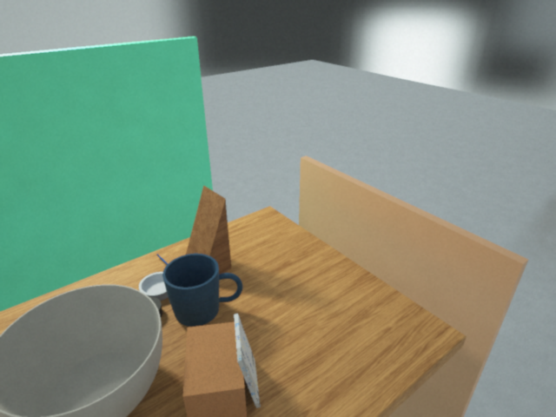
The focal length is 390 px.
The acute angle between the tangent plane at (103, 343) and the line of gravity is 37°.
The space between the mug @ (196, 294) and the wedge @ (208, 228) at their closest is 26 mm.
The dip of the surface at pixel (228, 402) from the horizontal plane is 90°.
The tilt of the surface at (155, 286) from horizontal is 1°.
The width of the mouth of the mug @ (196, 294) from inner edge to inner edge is 84 mm.
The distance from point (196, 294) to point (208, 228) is 157 mm.
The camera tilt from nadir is 59°.
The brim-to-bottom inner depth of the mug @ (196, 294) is 86 mm.
